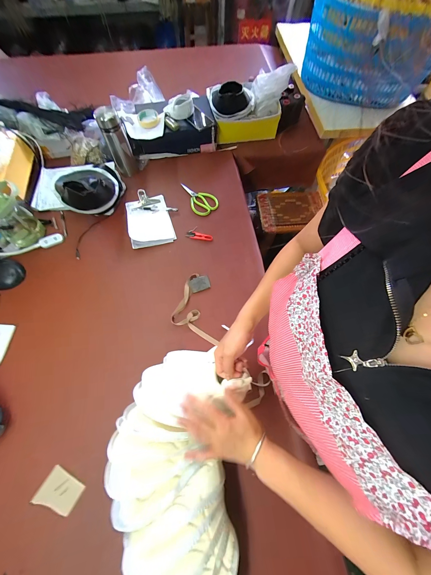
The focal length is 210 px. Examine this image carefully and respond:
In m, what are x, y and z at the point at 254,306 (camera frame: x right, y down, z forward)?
(0.083, 0.041, 0.452)

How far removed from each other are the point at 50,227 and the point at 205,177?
62.1 cm

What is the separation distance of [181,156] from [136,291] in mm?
624

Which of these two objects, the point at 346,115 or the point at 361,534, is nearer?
the point at 361,534

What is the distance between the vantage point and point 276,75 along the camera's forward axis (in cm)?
83.4

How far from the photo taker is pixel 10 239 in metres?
0.749

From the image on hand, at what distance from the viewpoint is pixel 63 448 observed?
1.826 ft

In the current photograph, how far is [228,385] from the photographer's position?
1.469 ft

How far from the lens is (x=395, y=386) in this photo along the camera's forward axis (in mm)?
176

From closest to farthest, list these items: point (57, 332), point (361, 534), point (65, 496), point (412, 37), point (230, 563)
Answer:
1. point (361, 534)
2. point (230, 563)
3. point (65, 496)
4. point (57, 332)
5. point (412, 37)

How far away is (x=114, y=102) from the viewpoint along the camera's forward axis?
1.038 m

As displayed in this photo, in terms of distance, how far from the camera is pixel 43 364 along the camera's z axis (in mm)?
615

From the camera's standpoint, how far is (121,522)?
1.296 feet

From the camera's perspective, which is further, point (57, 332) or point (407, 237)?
point (57, 332)

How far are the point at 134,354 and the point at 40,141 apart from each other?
94.2cm

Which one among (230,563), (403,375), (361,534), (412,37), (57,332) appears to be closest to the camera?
(403,375)

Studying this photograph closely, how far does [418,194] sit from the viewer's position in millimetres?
174

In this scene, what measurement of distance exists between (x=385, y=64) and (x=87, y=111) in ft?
4.199

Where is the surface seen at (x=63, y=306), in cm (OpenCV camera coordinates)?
(-47.7, 6.0, 67.4)

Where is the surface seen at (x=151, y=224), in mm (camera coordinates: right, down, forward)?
(-236, -234, 795)

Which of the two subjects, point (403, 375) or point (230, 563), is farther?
point (230, 563)

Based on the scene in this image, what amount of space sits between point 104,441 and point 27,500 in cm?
17.5

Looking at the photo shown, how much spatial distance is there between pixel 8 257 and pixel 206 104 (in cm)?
93.8
